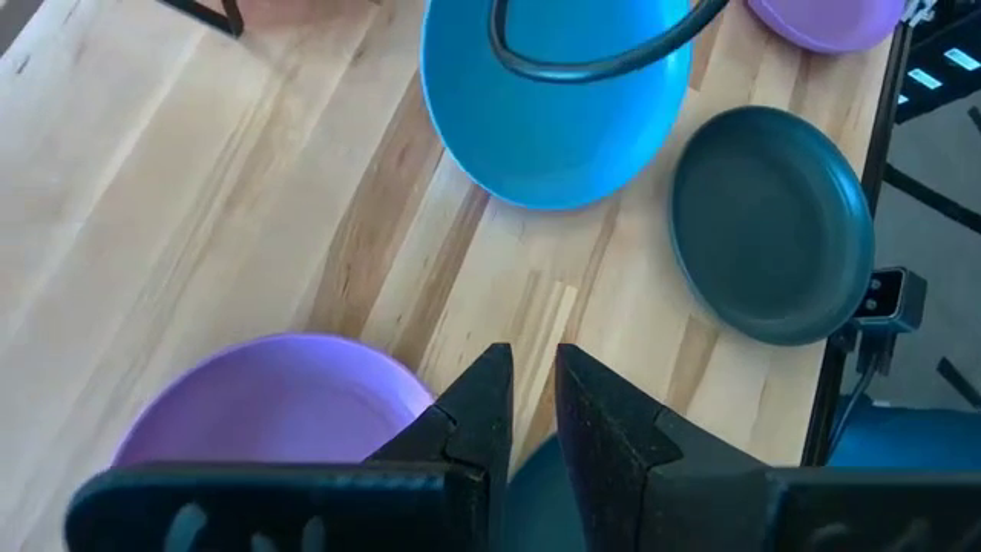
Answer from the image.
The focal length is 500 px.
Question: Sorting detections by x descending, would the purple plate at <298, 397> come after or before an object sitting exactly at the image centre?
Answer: After

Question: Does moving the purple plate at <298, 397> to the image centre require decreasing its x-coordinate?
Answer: No

